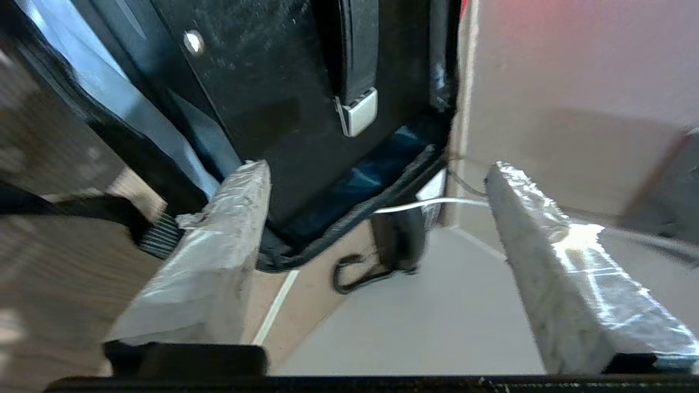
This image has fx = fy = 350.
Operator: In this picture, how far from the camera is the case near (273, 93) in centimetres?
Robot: 19.3 cm.
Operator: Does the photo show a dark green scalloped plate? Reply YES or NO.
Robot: NO.
